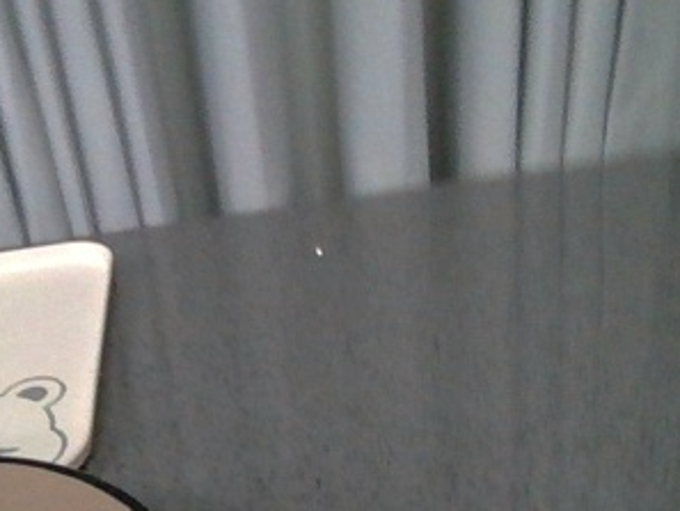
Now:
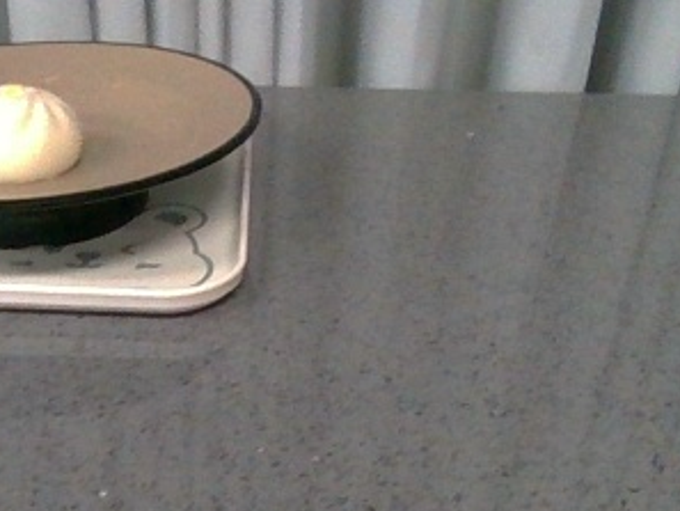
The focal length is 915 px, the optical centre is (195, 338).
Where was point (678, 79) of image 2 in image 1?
[512, 154]
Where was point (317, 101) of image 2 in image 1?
[180, 235]
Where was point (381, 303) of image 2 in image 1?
[221, 451]
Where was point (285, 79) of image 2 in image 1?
[150, 217]
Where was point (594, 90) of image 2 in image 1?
[441, 174]
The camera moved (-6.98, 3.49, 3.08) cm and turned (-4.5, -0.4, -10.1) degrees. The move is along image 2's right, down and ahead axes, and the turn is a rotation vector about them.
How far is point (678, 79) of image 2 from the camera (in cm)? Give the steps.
Match in image 1: (512, 154)
Lens distortion: small
Corrected for the turn = (512, 154) rotated by (4.5, 0.4, 10.1) degrees = (559, 138)
Shift in x = 559 - 678 = -119 px
Pixels from centre = 559 - 195 = 364 px
Depth = (focal length * move right - pixels from centre * move ahead) / shift = (915 * (-6.98) - 364 * 3.08) / (-119) = (-6386.7 - 1121.12) / (-119) = -7507.82 / (-119) = 63.1 cm
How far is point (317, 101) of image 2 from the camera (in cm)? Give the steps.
Match in image 1: (180, 235)
Lens distortion: small
Corrected for the turn = (180, 235) rotated by (4.5, 0.4, 10.1) degrees = (211, 161)
Shift in x = 211 - 317 = -106 px
Pixels from centre = 211 - 195 = 16 px
Depth = (focal length * move right - pixels from centre * move ahead) / shift = (915 * (-6.98) - 16 * 3.08) / (-106) = (-6386.7 - 49.28) / (-106) = -6435.98 / (-106) = 60.7 cm
